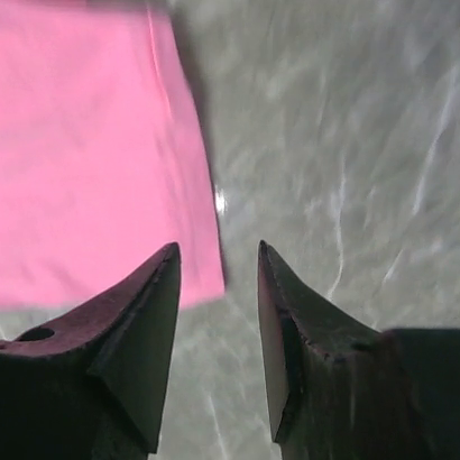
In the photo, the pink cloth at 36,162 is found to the left of the gripper.
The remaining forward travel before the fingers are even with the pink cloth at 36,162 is 0.093 m.
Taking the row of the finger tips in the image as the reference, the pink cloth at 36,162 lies above it.
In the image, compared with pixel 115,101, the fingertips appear lower.
